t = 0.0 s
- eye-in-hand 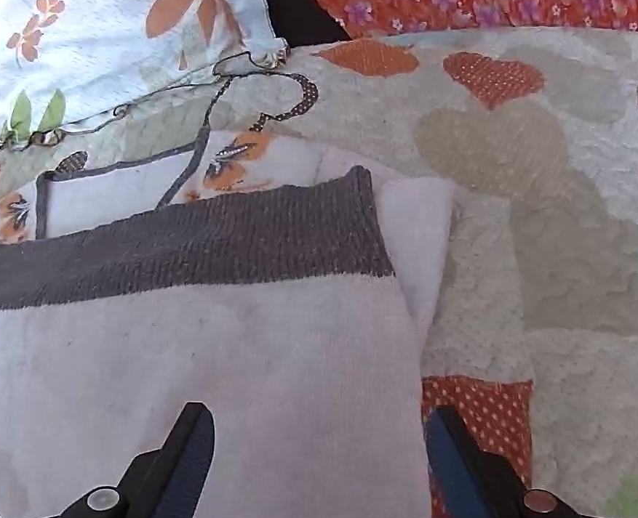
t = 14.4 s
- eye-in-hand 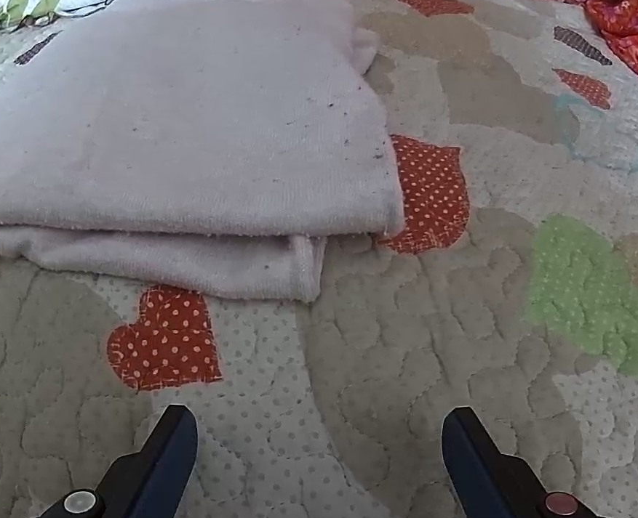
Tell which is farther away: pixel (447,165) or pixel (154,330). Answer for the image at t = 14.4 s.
pixel (447,165)
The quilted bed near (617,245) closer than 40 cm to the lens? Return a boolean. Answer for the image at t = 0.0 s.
true
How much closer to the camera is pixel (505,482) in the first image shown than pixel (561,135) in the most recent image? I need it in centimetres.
19.3 cm
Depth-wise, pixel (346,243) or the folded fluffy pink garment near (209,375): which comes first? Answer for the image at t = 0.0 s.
the folded fluffy pink garment near (209,375)
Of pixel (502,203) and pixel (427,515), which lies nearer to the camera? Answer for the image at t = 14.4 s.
pixel (427,515)
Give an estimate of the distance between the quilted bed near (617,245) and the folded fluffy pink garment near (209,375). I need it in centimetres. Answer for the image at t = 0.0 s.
24.2 cm
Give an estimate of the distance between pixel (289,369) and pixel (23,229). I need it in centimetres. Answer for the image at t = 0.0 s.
30.4 cm
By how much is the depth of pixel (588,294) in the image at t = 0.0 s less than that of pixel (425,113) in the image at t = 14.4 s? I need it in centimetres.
5.4 cm
